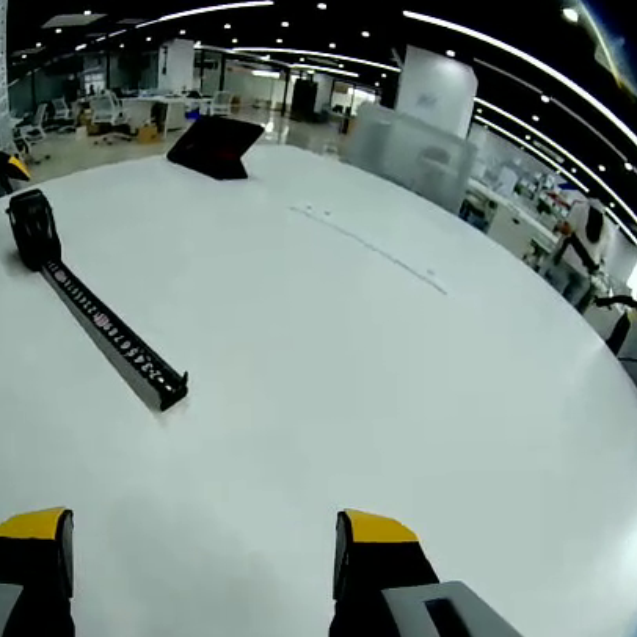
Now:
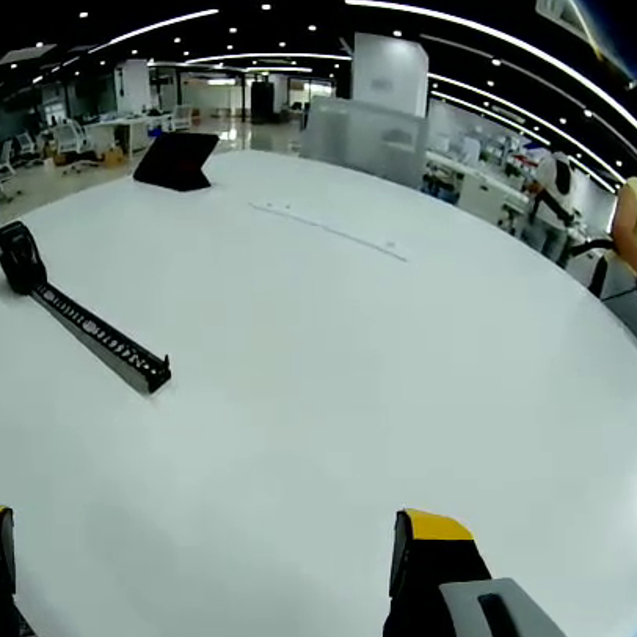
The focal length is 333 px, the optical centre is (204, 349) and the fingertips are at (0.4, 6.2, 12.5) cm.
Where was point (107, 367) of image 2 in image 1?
[116, 371]
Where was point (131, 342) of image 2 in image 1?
[146, 347]
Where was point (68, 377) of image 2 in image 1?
[71, 376]
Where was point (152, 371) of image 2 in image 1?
[168, 386]
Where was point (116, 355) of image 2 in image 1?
[128, 360]
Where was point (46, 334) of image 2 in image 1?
[53, 320]
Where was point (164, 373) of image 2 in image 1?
[180, 390]
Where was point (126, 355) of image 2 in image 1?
[139, 362]
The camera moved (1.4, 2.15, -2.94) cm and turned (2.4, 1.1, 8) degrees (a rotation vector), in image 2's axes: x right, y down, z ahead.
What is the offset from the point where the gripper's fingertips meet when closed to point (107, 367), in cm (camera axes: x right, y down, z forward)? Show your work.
Same point in image 1: (116, 371)
Lens distortion: small
With the camera's turn undone = (116, 371) rotated by (-2.4, -1.1, -8) degrees = (114, 398)
Disparity in y = 398 - 367 = 31 px
Pixels from centre = 398 - 349 = 49 px
Depth = (focal length * move down - pixels from centre * move ahead) / disparity = (333 * 2.15 - 49 * (-2.94)) / 31 = (715.95 - (-144.06)) / 31 = 860.01 / 31 = 27.7 cm
Right of the camera ≈ -8.3 cm
Down from the camera ≈ 1.6 cm
From the fingertips = (right, down, depth) - fingertips = (-8.3, 1.6, 27.7) - (0.4, 6.2, 12.5) = (-8.7, -4.6, 15.2) cm
Is that point where the fingertips would close? no
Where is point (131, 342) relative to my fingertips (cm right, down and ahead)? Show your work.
Same point in image 1: (146, 347)
Lens distortion: small
With the camera's turn undone = (146, 347) rotated by (-2.4, -1.1, -8) degrees = (141, 370)
Disparity in y = 370 - 342 = 28 px
Pixels from centre = 370 - 349 = 21 px
Depth = (focal length * move down - pixels from centre * move ahead) / disparity = (333 * 2.15 - 21 * (-2.94)) / 28 = (715.95 - (-61.74)) / 28 = 777.69 / 28 = 27.8 cm
Right of the camera = (x - centre x) * depth / focal length = (131 - 204) * 27.8 / 333 = -6.1 cm
Down from the camera = (y - centre y) * depth / focal length = (342 - 349) * 27.8 / 333 = -0.6 cm
From the fingertips = (right, down, depth) - fingertips = (-6.1, -0.6, 27.8) - (0.4, 6.2, 12.5) = (-6.5, -6.8, 15.3) cm
Is that point where the fingertips would close? no
